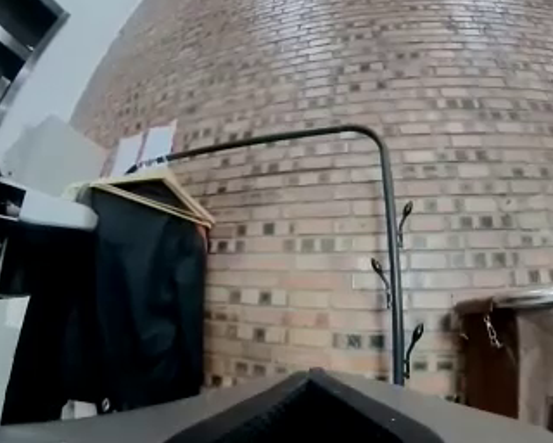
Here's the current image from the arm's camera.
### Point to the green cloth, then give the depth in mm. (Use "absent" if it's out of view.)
absent

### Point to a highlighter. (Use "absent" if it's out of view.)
absent

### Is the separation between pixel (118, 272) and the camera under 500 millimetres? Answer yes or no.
no

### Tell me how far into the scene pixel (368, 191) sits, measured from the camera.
around 880 millimetres

